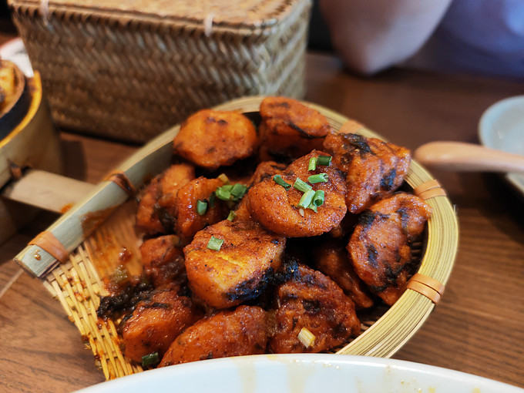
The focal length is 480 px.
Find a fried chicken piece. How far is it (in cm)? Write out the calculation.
Pixel: (387, 243)
Edge pixels: (372, 290), (404, 193)
Size in pixels = √((404 - 372)² + (290 - 193)²) = 102 px
Physical size ≈ 4.9 cm
Depth = focal length · physical size / size in pixels = 480 · 4.9 / 102 = 23.1 cm
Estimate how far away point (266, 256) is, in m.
0.209
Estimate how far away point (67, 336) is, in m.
0.257
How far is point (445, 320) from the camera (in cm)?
26.5
